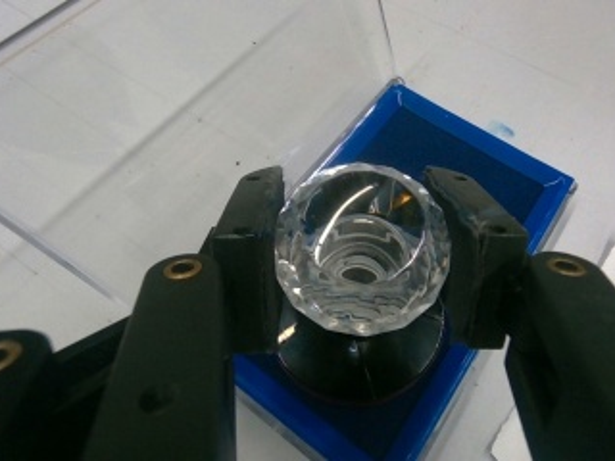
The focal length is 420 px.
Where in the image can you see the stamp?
(362,252)

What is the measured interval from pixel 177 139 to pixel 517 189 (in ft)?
0.47

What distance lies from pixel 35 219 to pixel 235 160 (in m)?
0.08

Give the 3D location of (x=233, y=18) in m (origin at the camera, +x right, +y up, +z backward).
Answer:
(-0.038, 0.111, -0.219)

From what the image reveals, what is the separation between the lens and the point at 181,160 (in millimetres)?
182

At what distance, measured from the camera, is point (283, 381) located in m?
0.13

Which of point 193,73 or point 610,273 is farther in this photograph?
point 193,73

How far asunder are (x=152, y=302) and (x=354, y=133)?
116 millimetres

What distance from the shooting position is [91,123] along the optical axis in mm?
192

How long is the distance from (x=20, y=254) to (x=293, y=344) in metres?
0.12

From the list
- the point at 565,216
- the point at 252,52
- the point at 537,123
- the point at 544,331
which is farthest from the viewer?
the point at 252,52

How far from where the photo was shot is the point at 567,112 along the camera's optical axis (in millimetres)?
188

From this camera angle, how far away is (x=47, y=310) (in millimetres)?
155

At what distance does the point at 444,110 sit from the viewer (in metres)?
0.17

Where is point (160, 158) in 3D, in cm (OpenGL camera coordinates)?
(-6.3, 3.1, -18.2)

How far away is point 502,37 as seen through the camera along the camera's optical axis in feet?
0.69

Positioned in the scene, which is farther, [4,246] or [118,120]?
[118,120]

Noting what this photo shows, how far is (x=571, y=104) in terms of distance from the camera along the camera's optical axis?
0.622ft
